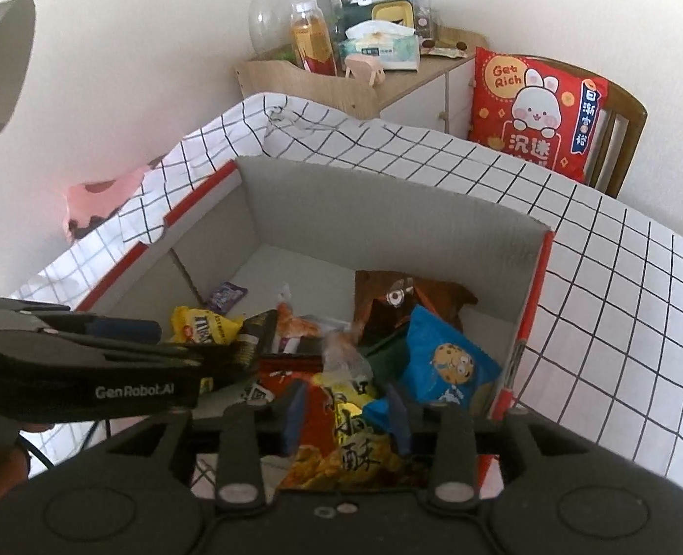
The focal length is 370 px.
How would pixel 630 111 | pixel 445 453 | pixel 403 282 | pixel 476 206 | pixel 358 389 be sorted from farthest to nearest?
pixel 630 111 > pixel 403 282 > pixel 476 206 > pixel 358 389 > pixel 445 453

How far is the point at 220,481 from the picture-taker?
56 millimetres

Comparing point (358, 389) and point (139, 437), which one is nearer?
point (139, 437)

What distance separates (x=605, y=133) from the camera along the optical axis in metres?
0.711

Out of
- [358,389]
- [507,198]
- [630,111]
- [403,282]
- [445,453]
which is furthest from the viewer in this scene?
[630,111]

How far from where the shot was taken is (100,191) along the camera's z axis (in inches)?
20.45

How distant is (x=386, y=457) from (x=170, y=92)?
27.47 inches

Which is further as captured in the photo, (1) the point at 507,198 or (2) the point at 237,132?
(2) the point at 237,132

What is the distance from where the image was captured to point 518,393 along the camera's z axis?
241mm

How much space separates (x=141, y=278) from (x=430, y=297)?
22.2cm

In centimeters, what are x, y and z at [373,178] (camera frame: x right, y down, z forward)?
(2.3, -7.4, 26.4)

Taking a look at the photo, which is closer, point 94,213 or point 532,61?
point 94,213

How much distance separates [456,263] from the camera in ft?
0.882

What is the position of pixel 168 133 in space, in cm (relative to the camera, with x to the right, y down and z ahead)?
(-33.5, -28.4, 61.5)

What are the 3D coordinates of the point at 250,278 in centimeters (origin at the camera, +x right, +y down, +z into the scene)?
(-8.9, 0.1, 35.3)

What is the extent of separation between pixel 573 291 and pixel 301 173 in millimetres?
268

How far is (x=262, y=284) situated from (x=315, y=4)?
522mm

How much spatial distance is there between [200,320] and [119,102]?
1.720 feet

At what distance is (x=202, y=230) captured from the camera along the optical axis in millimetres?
305

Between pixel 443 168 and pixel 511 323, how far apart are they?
244 millimetres

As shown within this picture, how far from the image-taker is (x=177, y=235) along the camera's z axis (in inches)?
11.10

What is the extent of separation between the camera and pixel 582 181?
0.814m

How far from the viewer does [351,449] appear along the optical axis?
177 millimetres
